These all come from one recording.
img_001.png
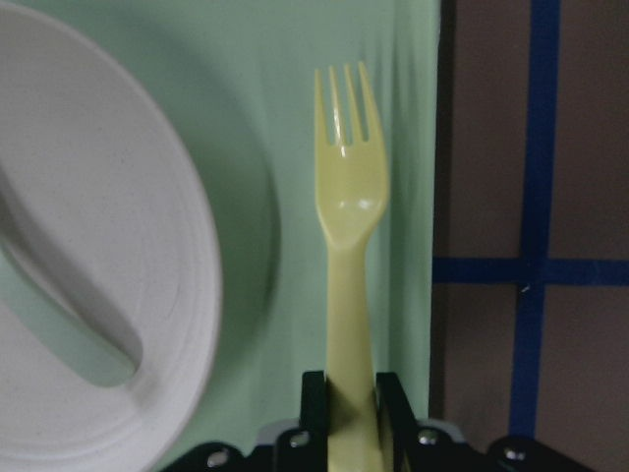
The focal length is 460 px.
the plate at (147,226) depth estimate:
19 centimetres.
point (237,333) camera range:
20 centimetres.
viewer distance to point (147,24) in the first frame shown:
19 centimetres.
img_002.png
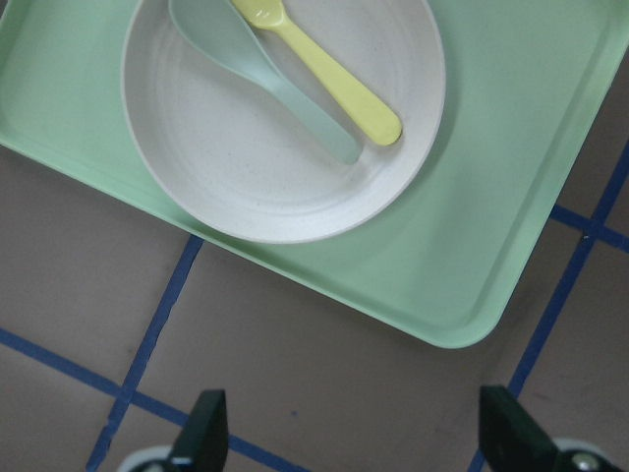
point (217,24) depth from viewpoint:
30 centimetres.
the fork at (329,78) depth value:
30 centimetres.
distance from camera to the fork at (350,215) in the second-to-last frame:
17 centimetres.
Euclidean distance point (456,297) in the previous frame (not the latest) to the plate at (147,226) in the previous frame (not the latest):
13 centimetres.
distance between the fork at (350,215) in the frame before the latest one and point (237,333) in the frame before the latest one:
7 centimetres.
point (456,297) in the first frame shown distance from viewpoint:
19 centimetres.
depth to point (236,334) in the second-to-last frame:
20 centimetres.
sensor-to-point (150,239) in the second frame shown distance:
31 centimetres.
